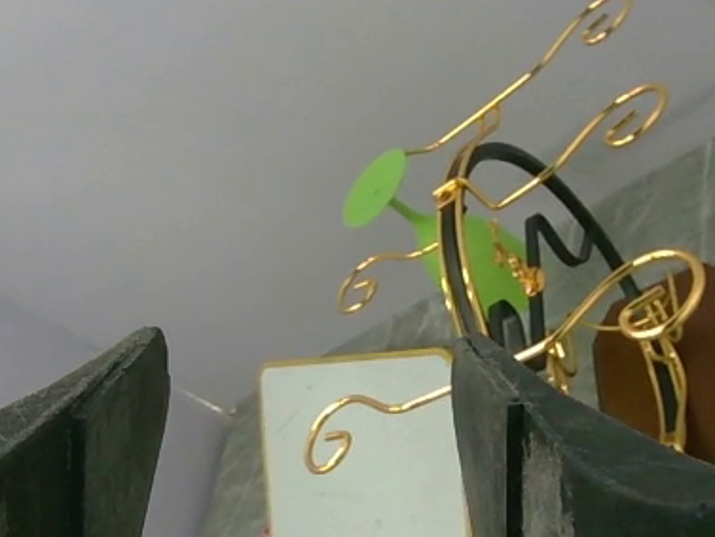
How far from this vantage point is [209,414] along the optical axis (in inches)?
46.40

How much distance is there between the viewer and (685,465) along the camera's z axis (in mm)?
83

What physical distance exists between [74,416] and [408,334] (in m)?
0.838

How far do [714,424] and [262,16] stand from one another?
50.4 cm

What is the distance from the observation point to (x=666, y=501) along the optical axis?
0.064m

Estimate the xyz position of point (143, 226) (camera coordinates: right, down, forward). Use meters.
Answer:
(-0.260, -0.051, 0.898)

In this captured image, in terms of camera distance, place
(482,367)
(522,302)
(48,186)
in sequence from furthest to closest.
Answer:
(48,186) → (522,302) → (482,367)

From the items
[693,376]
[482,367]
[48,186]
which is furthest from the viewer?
[48,186]

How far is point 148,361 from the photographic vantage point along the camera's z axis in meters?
0.132

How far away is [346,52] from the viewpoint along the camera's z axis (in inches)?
27.42

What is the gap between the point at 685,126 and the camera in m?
0.721

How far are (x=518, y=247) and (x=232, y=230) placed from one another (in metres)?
0.378

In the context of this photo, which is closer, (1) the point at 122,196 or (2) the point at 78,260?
(1) the point at 122,196

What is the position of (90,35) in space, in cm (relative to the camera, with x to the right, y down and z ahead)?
(-25.7, -22.4, 70.3)

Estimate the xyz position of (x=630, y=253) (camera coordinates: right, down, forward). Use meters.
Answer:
(0.262, -0.015, 0.721)

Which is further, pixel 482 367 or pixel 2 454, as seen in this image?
pixel 482 367

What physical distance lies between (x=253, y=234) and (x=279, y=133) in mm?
159

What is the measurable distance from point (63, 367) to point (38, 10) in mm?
529

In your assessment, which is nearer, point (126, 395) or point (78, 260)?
point (126, 395)

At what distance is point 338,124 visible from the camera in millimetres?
762

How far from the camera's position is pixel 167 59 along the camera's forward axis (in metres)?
0.719

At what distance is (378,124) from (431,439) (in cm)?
31.6

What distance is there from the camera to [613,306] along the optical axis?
0.689 meters
